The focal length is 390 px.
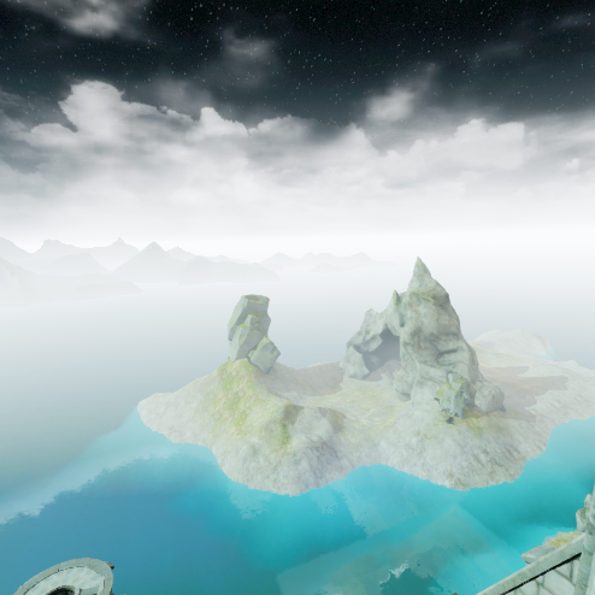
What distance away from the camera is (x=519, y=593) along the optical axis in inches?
296

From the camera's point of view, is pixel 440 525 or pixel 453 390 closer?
pixel 440 525

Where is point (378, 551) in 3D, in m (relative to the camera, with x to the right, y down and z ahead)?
(11.28, 34.78, 54.34)

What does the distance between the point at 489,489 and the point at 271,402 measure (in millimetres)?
39090

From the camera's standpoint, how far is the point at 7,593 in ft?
180

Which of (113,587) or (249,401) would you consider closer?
(113,587)

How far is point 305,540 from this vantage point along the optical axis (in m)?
56.0

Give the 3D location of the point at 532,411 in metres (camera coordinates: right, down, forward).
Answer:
(48.99, 23.66, 79.77)

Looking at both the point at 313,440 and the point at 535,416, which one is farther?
the point at 535,416

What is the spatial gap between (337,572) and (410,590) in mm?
9442

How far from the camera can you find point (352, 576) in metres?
52.6

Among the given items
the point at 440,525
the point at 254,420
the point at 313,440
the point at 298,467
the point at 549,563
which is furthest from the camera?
the point at 254,420

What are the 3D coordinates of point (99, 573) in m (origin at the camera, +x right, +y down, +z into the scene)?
(-14.43, 20.22, 29.70)

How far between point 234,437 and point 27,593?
44713mm

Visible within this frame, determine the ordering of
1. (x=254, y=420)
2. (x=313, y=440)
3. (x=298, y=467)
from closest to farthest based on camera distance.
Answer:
(x=298, y=467) → (x=313, y=440) → (x=254, y=420)

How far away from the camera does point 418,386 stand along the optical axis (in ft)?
249

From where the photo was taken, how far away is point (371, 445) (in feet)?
230

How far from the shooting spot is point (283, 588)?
2020 inches

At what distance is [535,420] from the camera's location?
252 feet

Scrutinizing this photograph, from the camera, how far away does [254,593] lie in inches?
2030

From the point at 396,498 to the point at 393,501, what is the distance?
1247 millimetres

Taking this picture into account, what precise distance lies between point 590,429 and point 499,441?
86.1ft

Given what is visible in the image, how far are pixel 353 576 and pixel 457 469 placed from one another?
22464 mm
